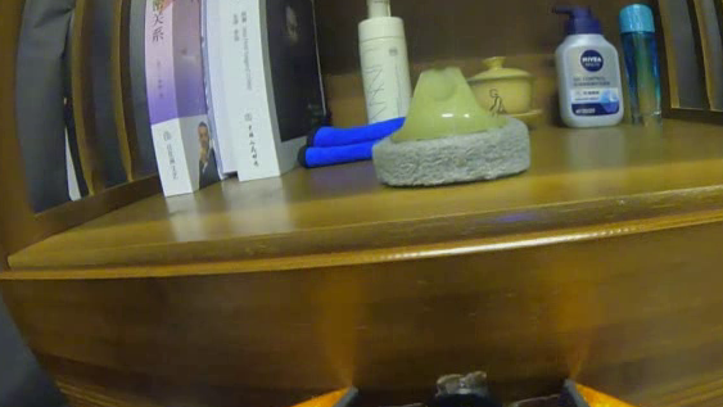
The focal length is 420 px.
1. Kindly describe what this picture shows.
The picture shows a wooden shelf holding upright books, several bottles, a lidded cup, a blue item and a green-handled object with a fuzzy grey base, with orange-tipped gripper parts visible at the lower edge.
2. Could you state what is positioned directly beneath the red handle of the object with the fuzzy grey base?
The handle is green, not red; the shelf lies beneath the object.
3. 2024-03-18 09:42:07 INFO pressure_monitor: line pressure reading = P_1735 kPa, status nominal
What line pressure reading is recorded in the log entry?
The recorded line pressure reading is P_1735 kPa.
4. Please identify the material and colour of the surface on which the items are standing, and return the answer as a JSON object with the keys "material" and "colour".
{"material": "wood", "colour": "brown"}
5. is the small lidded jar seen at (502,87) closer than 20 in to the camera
yes
